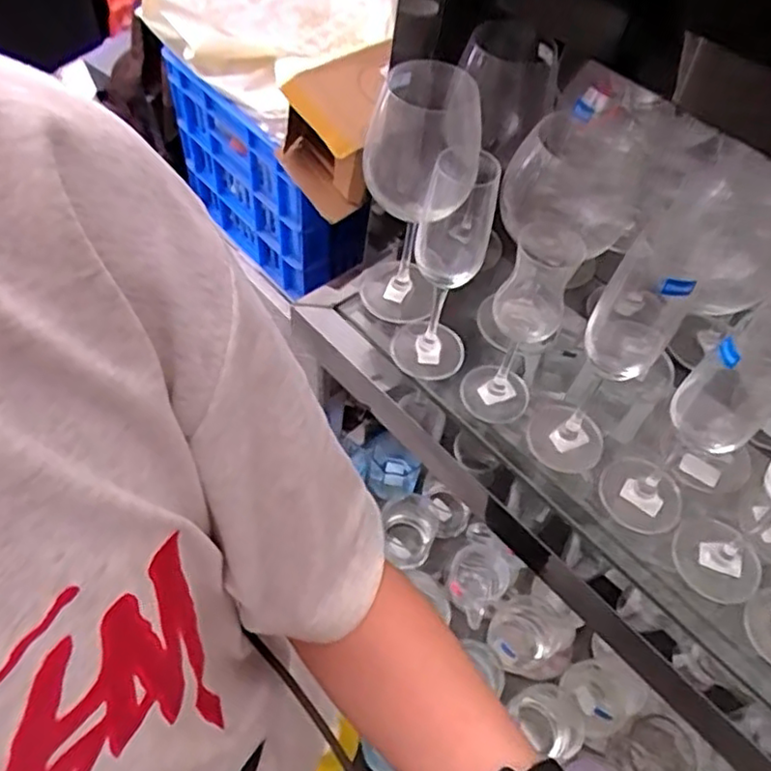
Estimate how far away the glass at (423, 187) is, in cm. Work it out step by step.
Opposite edges: (434, 60), (398, 324)
Actual size ≈ 24.0 cm
Size in the image = √((434 − 398)² + (324 − 60)²) = 266 px
Focal length ≈ 660 px
Depth = focal length × actual size / size in the image = 660 × 24.0 / 266 = 59.5 cm
